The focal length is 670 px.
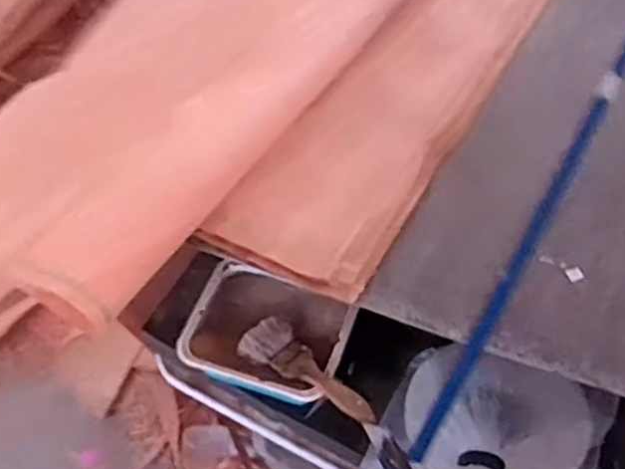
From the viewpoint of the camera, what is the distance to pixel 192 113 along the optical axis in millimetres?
814

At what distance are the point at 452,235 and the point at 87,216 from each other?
388 mm

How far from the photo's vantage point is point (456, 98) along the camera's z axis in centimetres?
85.4

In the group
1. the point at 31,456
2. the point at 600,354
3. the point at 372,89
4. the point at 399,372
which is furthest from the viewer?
the point at 31,456

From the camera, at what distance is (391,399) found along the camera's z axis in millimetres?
781

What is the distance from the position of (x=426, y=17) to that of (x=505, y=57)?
113 mm

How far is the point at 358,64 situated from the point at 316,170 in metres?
0.180

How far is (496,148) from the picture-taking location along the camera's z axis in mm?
817

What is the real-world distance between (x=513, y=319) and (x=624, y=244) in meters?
0.162

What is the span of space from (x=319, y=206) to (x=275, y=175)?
67 millimetres

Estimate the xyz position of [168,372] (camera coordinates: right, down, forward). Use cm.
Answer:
(-19.0, 18.1, 85.4)

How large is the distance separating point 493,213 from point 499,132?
0.327 ft

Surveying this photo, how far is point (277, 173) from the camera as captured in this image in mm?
780

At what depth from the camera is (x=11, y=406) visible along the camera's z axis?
57.65 inches

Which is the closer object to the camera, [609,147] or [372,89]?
[609,147]

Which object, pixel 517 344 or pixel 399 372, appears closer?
pixel 517 344

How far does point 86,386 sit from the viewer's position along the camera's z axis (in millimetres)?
1485

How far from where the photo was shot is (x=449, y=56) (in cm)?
89.8

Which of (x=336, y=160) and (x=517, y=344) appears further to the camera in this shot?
(x=336, y=160)

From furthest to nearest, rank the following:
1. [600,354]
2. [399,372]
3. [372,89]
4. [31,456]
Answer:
1. [31,456]
2. [372,89]
3. [399,372]
4. [600,354]

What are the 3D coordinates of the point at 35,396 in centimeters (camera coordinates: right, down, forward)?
(-65.3, 37.7, 148.1)

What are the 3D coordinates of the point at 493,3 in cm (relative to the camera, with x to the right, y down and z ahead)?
(21.6, -27.6, 94.2)

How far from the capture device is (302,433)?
0.783 m
